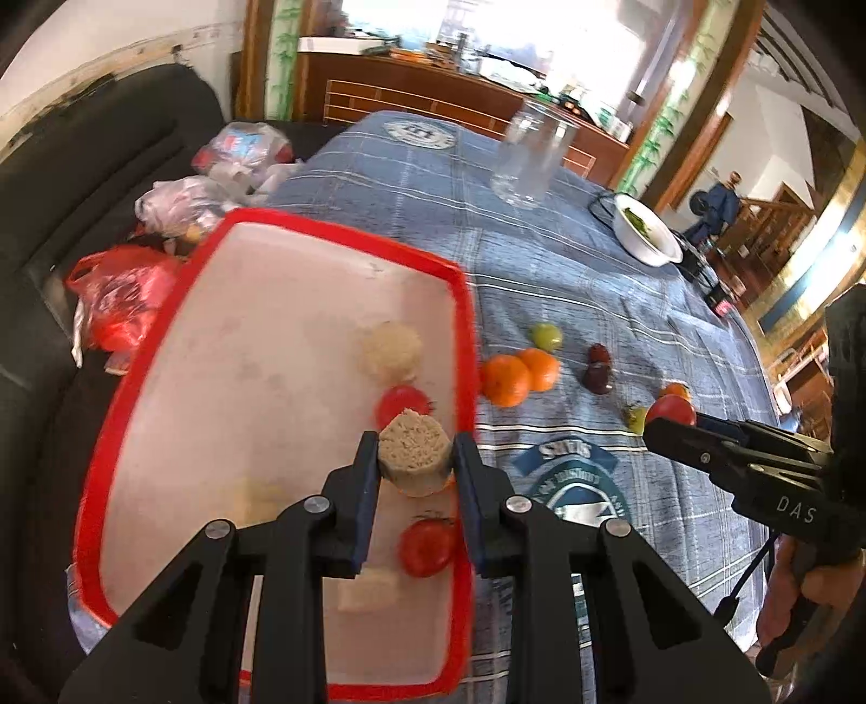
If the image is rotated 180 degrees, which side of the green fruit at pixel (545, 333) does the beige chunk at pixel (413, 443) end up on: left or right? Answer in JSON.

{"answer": "right"}

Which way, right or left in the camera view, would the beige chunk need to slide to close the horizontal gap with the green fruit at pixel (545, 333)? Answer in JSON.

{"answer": "right"}

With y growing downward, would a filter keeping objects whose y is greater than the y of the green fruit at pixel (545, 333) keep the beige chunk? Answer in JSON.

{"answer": "yes"}

